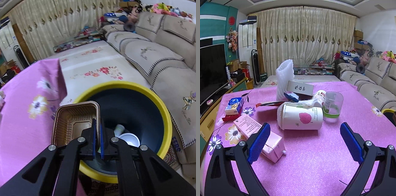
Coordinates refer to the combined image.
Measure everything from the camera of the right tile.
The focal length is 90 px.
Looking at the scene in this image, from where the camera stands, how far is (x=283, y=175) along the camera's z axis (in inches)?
4.71

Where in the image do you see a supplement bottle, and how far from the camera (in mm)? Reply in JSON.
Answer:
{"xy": [320, 96], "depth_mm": 265}

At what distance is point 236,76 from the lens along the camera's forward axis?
1.527m

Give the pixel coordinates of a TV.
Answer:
[202, 72]

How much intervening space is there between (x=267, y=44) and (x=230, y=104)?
2.628 meters

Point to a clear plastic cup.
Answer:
(332, 109)

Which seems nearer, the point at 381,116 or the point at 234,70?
the point at 381,116

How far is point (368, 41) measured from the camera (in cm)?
165.9

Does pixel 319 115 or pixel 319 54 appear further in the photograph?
pixel 319 54

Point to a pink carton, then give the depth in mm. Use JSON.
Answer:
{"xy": [272, 143], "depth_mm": 133}

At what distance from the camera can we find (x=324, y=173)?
0.390 feet

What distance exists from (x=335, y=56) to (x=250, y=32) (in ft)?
7.992

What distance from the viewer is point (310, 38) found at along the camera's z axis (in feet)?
7.286

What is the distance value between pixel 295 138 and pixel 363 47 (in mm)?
2627

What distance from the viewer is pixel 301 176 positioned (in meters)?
0.118

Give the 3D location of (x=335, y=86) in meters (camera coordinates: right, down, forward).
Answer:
(0.166, -0.052, 0.389)

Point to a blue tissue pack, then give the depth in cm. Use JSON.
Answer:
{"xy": [234, 105], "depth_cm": 25.1}

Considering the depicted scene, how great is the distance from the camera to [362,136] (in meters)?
0.179

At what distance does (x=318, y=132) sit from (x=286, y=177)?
128 mm

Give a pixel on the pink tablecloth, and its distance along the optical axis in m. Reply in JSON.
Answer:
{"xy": [312, 158], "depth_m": 0.149}

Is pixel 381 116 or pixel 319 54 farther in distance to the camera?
pixel 319 54

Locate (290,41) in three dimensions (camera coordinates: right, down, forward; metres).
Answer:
(-0.237, -1.612, 2.304)

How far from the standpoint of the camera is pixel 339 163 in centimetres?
13.2
